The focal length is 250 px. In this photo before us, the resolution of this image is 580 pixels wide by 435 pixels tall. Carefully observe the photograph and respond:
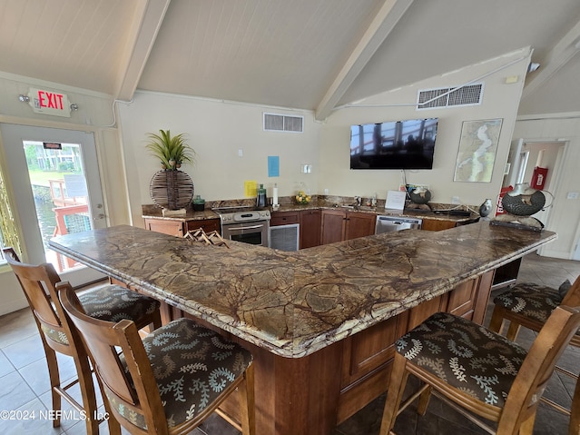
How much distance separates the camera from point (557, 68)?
3.24 m

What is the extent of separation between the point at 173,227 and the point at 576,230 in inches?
251

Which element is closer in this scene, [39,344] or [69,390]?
[69,390]

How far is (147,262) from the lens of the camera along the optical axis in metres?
1.28

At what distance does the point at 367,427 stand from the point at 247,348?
91 centimetres

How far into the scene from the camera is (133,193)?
330cm

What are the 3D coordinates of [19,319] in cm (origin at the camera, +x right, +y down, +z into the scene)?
(-269, 101, 252)

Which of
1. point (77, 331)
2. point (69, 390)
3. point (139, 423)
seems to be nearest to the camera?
point (139, 423)

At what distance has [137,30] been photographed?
2279mm

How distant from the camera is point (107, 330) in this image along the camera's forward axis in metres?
0.65

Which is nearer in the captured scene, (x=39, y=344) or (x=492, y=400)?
(x=492, y=400)

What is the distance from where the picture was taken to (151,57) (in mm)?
2761

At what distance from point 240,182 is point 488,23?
3587mm

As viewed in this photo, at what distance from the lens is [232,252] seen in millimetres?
1476

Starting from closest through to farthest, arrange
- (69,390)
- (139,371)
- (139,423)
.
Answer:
(139,371) < (139,423) < (69,390)

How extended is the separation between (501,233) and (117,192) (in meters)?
4.11

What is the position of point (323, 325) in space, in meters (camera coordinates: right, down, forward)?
(0.10, 0.32, 0.76)

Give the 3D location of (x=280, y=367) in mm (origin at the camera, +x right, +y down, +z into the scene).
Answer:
(-37, 602, 1019)

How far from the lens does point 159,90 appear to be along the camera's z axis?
10.8ft

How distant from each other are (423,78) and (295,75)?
1.85m

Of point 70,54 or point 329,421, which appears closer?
point 329,421

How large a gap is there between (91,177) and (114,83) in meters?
1.15

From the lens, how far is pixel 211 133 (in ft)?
12.4
